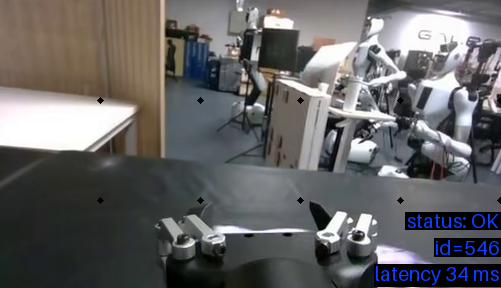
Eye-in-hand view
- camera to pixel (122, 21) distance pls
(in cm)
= 113.5
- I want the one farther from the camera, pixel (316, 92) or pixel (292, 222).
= pixel (316, 92)
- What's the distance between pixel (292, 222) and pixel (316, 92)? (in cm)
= 109.5
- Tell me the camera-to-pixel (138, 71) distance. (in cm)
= 110.1
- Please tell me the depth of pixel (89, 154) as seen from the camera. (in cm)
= 58.5
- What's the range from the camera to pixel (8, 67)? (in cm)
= 120.3
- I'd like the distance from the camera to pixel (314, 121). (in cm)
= 134.3
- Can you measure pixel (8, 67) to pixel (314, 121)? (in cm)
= 145.2
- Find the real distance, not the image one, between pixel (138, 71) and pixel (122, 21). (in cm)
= 24.4
